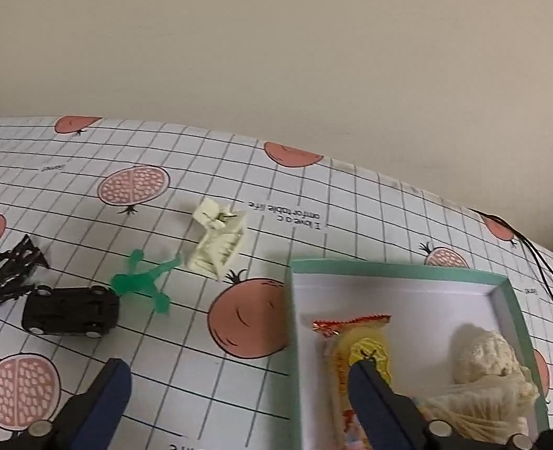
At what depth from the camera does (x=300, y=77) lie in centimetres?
35.9

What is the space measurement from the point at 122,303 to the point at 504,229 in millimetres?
452

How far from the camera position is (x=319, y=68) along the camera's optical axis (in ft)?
1.142

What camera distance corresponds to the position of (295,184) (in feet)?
1.065

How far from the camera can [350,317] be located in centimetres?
22.7

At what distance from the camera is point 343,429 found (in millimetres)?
154

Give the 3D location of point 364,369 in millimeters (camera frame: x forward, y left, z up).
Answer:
(96, -30, -46)

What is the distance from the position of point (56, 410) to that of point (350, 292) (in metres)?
0.227

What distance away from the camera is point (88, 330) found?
0.545 ft

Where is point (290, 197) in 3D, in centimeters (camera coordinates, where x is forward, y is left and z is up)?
(31.1, -1.4, 2.6)

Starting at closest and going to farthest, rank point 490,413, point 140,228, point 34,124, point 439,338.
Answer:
point 490,413, point 439,338, point 140,228, point 34,124

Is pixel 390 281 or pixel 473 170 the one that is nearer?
pixel 390 281

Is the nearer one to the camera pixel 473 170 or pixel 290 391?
pixel 290 391

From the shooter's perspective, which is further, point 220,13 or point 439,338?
point 220,13

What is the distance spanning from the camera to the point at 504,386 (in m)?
0.162

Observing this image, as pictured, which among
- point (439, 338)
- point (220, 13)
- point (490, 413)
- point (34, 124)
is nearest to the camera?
point (490, 413)

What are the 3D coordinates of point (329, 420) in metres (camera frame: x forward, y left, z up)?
(0.173, -0.036, -0.119)

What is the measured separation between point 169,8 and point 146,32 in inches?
1.81

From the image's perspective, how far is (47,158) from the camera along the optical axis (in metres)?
0.307

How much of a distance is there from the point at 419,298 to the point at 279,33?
0.311 metres

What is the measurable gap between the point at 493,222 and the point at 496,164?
82 millimetres

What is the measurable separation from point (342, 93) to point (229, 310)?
288 mm

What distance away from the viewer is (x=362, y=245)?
28.4cm
